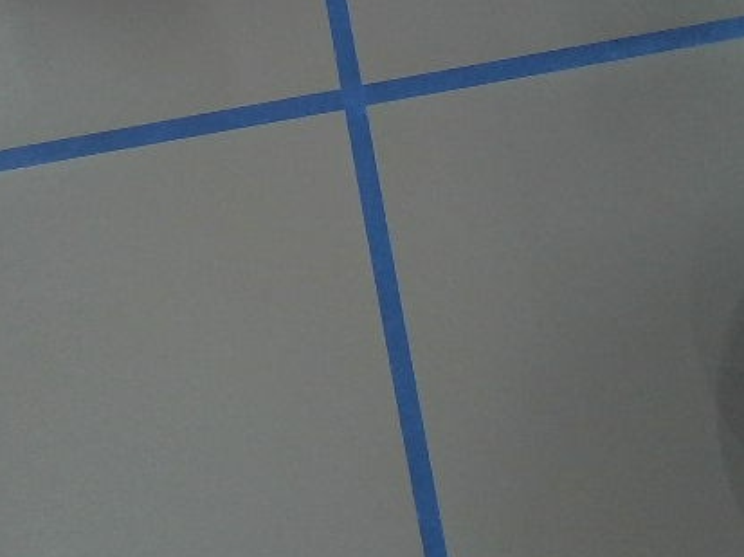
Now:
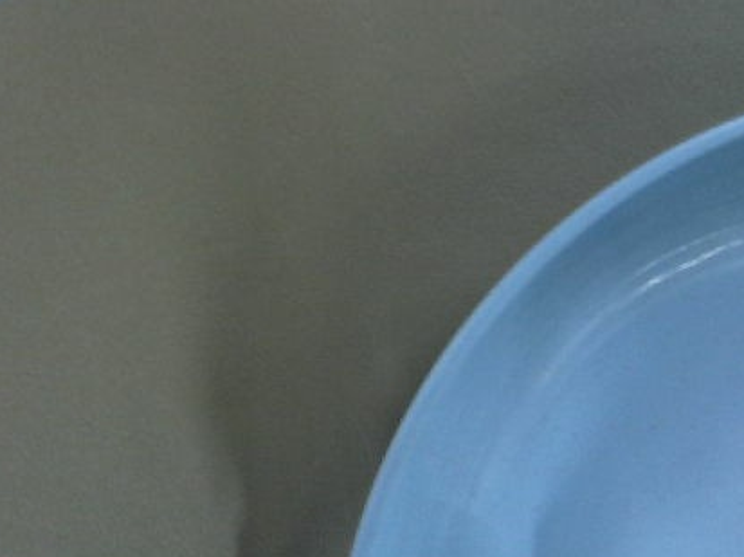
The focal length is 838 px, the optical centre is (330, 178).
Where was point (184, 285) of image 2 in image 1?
[705, 177]
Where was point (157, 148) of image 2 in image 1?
[699, 120]
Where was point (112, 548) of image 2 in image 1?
[664, 280]
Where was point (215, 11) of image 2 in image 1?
[728, 70]
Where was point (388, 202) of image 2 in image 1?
out of view
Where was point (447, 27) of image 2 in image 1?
out of view
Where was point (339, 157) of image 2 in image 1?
out of view
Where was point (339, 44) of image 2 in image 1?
out of view
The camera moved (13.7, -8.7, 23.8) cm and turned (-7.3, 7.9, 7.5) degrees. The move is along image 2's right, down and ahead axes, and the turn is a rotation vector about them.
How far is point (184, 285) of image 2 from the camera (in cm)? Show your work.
In image 1: (705, 177)
Lens distortion: small
With the camera's turn undone = (705, 177) rotated by (7.3, -7.9, -7.5) degrees = (567, 33)
Shift in x = 567 - 184 = 383 px
Pixels from centre = 567 - 330 = 237 px
Depth = (focal length * move right - pixels from centre * move ahead) / shift = (838 * 13.7 - 237 * 23.8) / 383 = (11480.6 - 5640.6) / 383 = 5840 / 383 = 15.2 cm
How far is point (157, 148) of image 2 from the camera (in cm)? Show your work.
In image 1: (699, 120)
Lens distortion: small
With the camera's turn undone = (699, 120) rotated by (7.3, -7.9, -7.5) degrees = (557, -23)
Shift in x = 557 - 157 = 400 px
Pixels from centre = 557 - 330 = 227 px
Depth = (focal length * move right - pixels from centre * move ahead) / shift = (838 * 13.7 - 227 * 23.8) / 400 = (11480.6 - 5402.6) / 400 = 6078 / 400 = 15.2 cm
